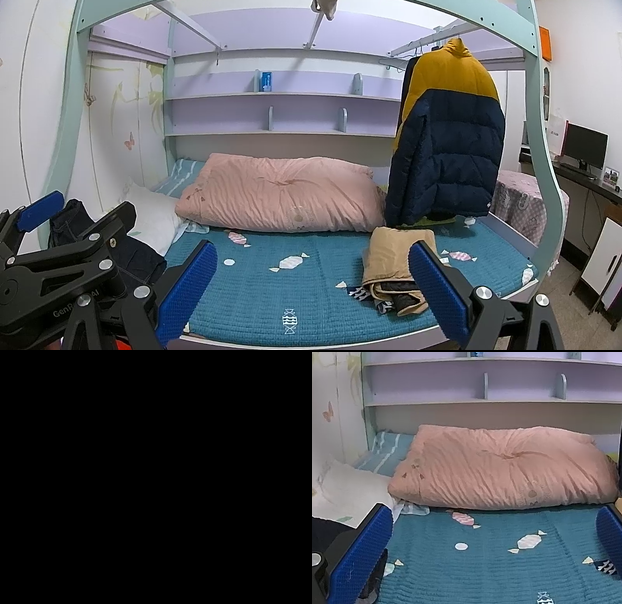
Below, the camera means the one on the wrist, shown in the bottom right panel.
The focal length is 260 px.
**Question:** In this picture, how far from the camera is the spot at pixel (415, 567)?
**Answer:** Depth: 76.8 cm.

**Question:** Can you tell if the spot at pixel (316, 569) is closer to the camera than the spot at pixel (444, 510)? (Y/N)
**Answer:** Y.

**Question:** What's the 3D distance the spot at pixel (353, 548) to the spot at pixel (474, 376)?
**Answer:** roughly 142.6 cm

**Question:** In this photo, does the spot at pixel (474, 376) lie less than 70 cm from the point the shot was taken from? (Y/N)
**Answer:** N.

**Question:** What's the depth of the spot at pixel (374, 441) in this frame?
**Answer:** 152.8 cm or so.

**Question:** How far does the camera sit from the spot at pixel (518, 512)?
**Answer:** It's 104.6 cm away.

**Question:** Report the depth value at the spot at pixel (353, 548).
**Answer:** It's roughly 8.8 cm from the lens.

